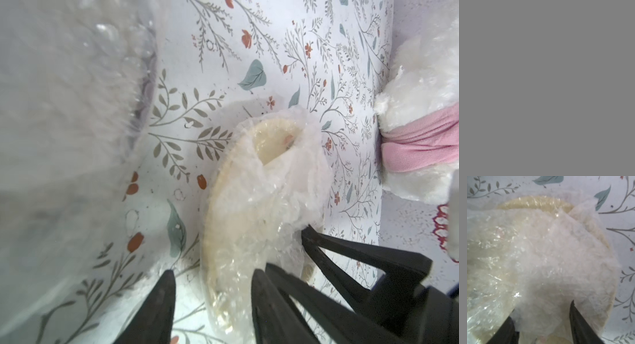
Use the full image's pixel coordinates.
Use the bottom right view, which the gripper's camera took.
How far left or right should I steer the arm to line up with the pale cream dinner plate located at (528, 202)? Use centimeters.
1.8 centimeters left
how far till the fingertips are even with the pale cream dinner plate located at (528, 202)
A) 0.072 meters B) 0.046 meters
B) 0.046 meters
